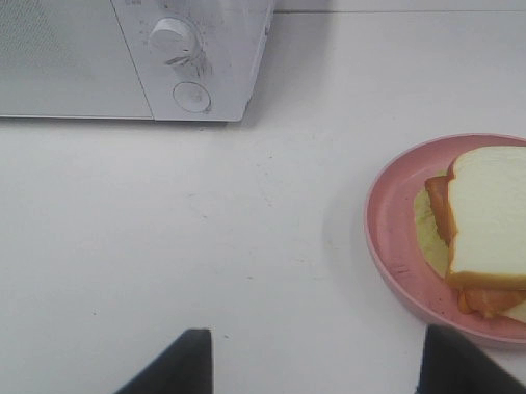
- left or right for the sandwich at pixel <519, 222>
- Right.
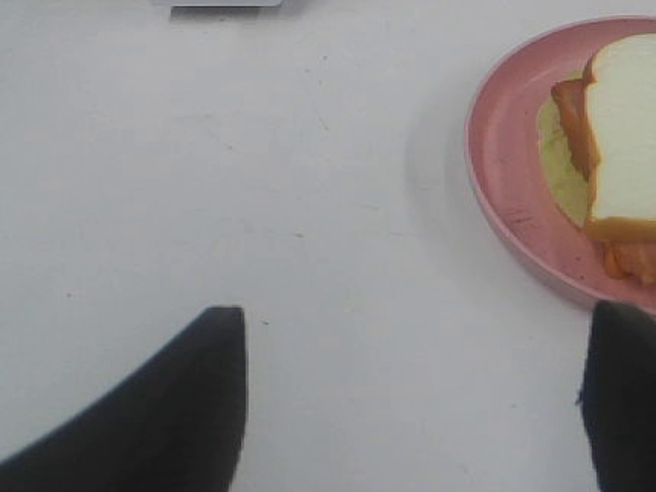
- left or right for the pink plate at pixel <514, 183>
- Right.
